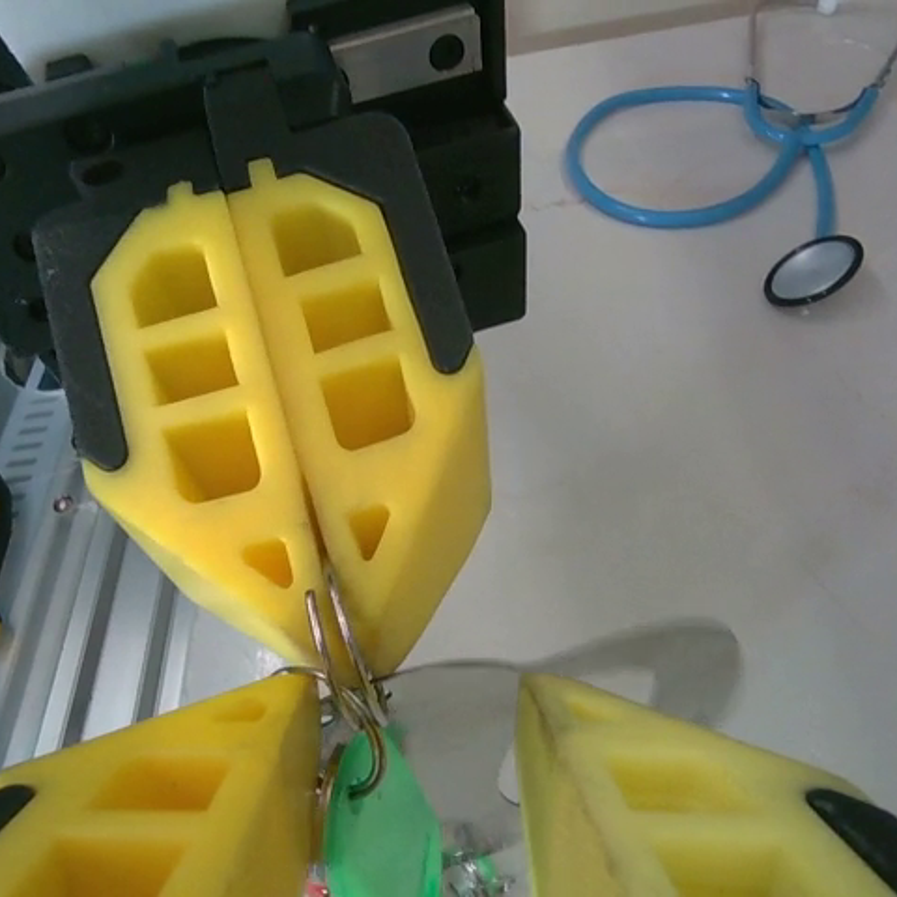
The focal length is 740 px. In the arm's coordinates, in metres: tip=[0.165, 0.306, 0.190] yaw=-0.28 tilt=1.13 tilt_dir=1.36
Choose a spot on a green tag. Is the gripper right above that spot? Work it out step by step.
Green tag: at (382, 868)
Going straight down, the gripper lands at: (419, 710)
Gap right in the picture ≈ -0.007 m
Gap up in the picture ≈ -0.016 m
Picture right, in the arm's axes = (cos(yaw), sin(yaw)) = (cos(-0.28), sin(-0.28)) = (0.961, -0.276)
Picture up, in the arm's axes = (-sin(yaw), cos(yaw)) = (0.276, 0.961)
Move = gap right · picture right + gap up · picture up = -0.007 · (0.961, -0.276) + (-0.016) · (0.276, 0.961) = (-0.011, -0.013) m
Target = tip + move = (0.165, 0.306) + (-0.011, -0.013) = (0.154, 0.293) m
Distance to move = √((-0.011)² + (-0.013)²) = 0.017 m
Lined up (within 0.02 m)? 0.017 < 0.02, so yes
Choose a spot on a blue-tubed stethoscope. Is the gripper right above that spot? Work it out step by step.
Blue-tubed stethoscope: at (826, 262)
Going straight down, the gripper lands at: (419, 710)
Gap right in the picture ≈ 0.178 m
Gap up in the picture ≈ 0.260 m
Picture right, in the arm's axes = (cos(yaw), sin(yaw)) = (cos(-0.28), sin(-0.28)) = (0.961, -0.276)
Picture up, in the arm's axes = (-sin(yaw), cos(yaw)) = (0.276, 0.961)
Move = gap right · picture right + gap up · picture up = 0.178 · (0.961, -0.276) + 0.260 · (0.276, 0.961) = (0.243, 0.201) m
Target = tip + move = (0.165, 0.306) + (0.243, 0.201) = (0.408, 0.507) m
Distance to move = √(0.243² + 0.201²) = 0.315 m
Lined up (within 0.02 m)? 0.315 ≥ 0.02, so no
